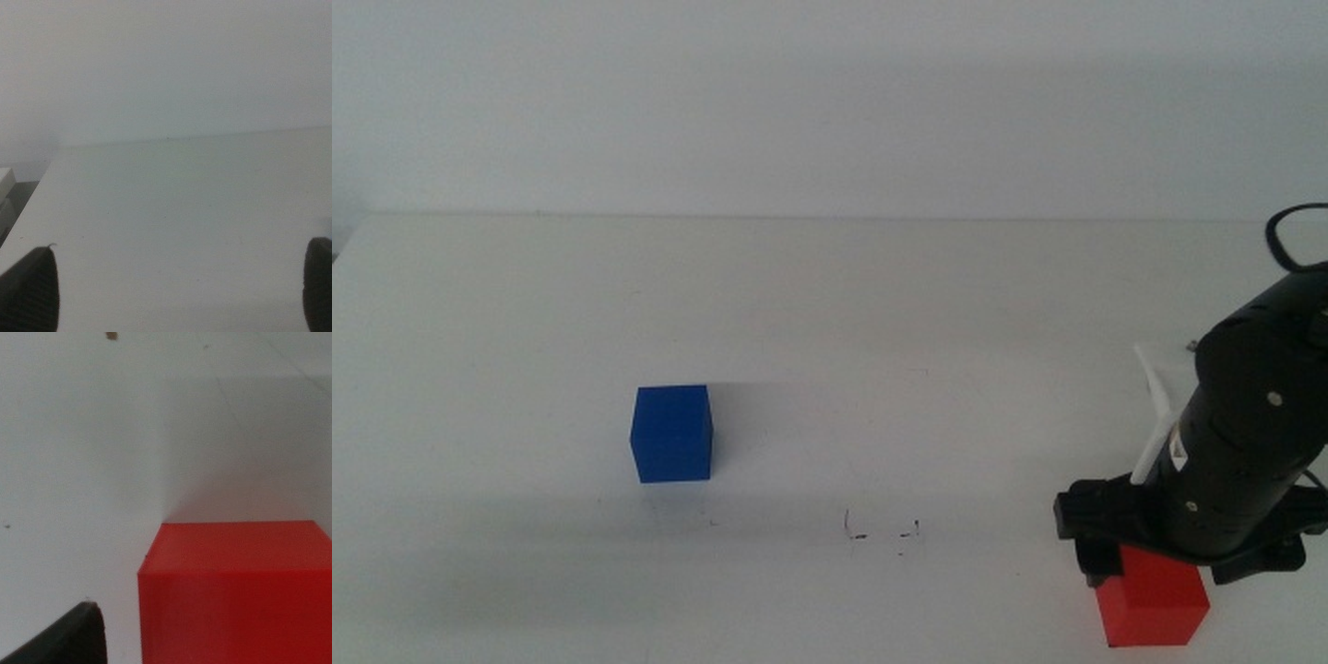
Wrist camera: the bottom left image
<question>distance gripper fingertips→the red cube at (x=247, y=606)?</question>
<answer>Roughly 0.5 inches.</answer>
